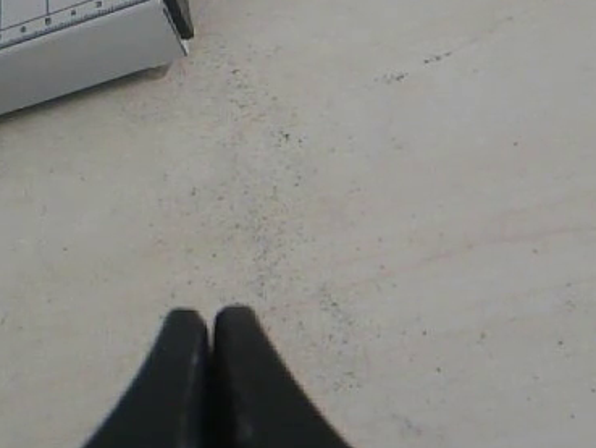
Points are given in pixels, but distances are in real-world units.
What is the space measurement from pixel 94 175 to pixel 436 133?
0.406ft

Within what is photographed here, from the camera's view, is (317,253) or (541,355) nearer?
(541,355)

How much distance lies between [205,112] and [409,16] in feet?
0.270

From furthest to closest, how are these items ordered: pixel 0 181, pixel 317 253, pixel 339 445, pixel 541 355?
1. pixel 0 181
2. pixel 317 253
3. pixel 541 355
4. pixel 339 445

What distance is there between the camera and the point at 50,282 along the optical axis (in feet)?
0.895

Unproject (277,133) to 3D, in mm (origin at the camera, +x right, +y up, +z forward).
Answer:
(-7, 32, 281)

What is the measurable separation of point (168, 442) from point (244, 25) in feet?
0.815

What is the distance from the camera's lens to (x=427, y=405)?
229 mm

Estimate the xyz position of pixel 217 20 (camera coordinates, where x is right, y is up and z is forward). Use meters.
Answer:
(-0.032, 0.082, 0.313)

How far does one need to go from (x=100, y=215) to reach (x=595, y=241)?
0.160m

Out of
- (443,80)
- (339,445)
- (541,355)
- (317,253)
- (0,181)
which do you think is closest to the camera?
(339,445)

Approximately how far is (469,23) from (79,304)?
16.7cm

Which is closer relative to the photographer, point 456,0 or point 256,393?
point 256,393

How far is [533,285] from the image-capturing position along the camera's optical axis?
0.782 ft

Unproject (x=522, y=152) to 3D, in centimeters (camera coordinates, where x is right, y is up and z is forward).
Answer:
(7.0, 2.3, 25.8)

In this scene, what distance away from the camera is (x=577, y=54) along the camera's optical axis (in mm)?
271

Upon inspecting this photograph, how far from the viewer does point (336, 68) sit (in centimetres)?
28.9

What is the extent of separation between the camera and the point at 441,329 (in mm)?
238

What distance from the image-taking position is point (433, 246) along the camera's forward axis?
0.250 meters

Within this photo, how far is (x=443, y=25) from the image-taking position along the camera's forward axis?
0.288m

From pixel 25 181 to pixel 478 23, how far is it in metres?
0.177

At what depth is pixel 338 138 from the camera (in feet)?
0.902

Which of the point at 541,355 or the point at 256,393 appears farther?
the point at 541,355
